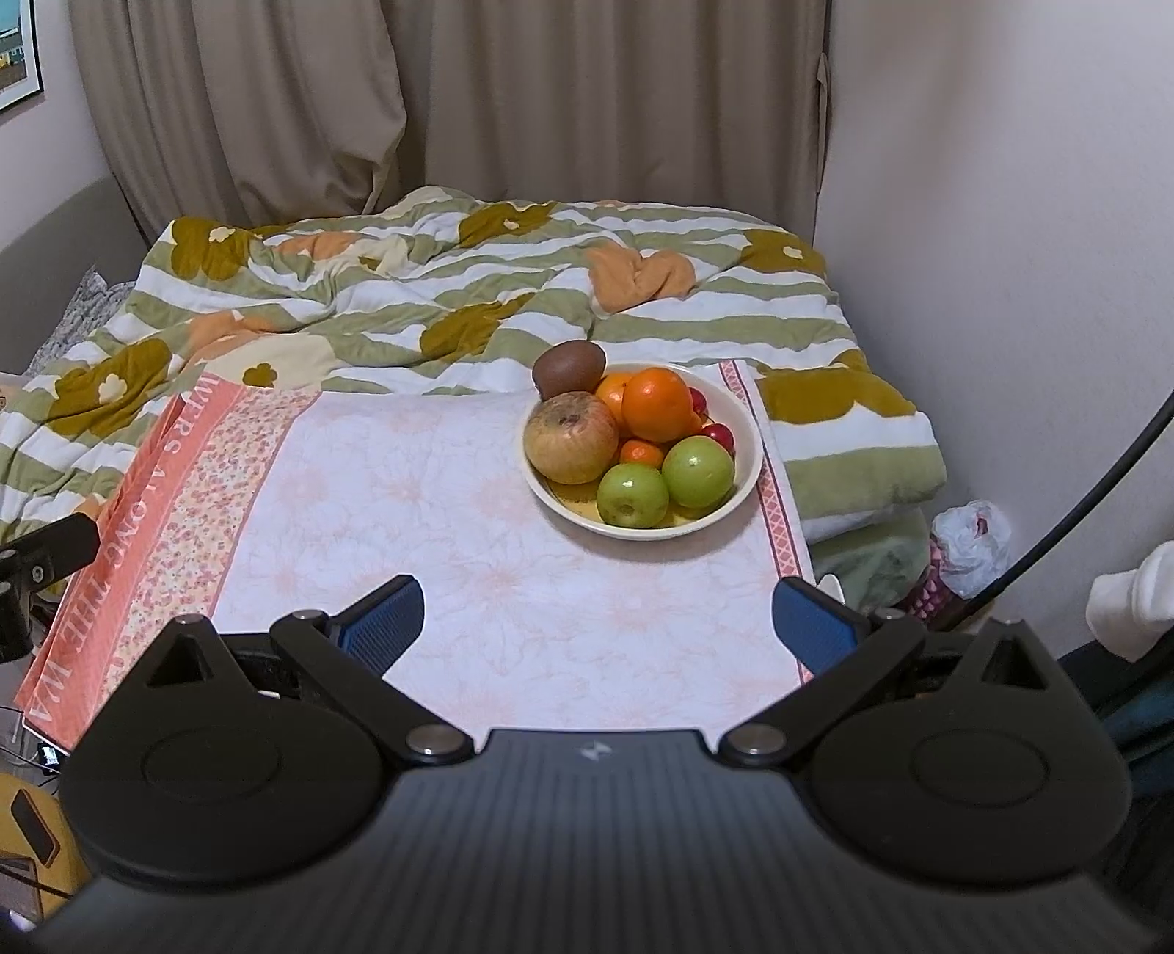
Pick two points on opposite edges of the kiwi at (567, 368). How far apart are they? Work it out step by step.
True size ≈ 6.5 cm
Edge pixels: (531, 375), (605, 362)
Apparent size = sqrt((605 - 531)^2 + (375 - 362)^2) = 75 px
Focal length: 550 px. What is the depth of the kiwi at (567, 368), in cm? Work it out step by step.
Distance from the camera = focal length * true size / apparent size = 550 * 6.5 / 75 = 47.7 cm
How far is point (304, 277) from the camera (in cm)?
104.6
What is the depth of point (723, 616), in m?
0.370
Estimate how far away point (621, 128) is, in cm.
130.4
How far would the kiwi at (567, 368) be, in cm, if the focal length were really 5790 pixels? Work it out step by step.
Distance from the camera = focal length * true size / apparent size = 5790 * 6.5 / 75 = 501.8 cm
